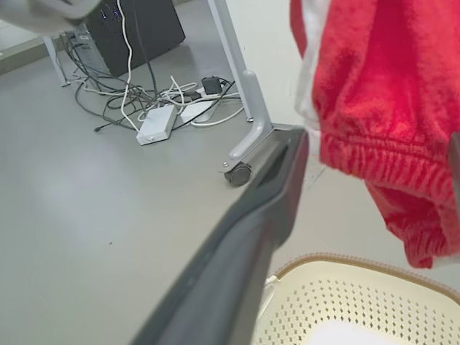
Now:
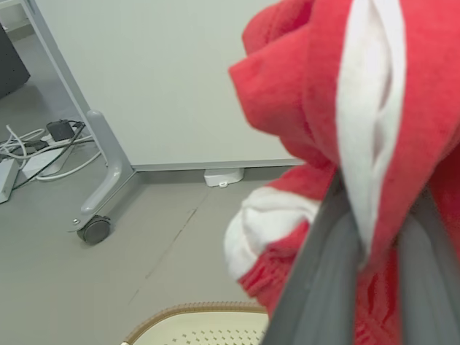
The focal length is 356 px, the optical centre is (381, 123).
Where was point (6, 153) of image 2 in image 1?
[168, 99]
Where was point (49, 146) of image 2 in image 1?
[202, 97]
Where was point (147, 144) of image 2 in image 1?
[288, 105]
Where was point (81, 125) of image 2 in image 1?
[228, 83]
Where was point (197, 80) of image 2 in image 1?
hidden
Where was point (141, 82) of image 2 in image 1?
[293, 48]
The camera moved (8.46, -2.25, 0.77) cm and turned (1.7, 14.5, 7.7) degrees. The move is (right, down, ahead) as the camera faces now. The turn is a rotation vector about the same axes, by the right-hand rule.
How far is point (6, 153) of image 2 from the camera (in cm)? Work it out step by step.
In image 1: (168, 99)
Lens distortion: too large to triangulate
Depth ≈ 110.5 cm
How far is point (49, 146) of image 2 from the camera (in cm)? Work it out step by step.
In image 1: (202, 97)
Lens distortion: too large to triangulate
Depth ≈ 112.8 cm
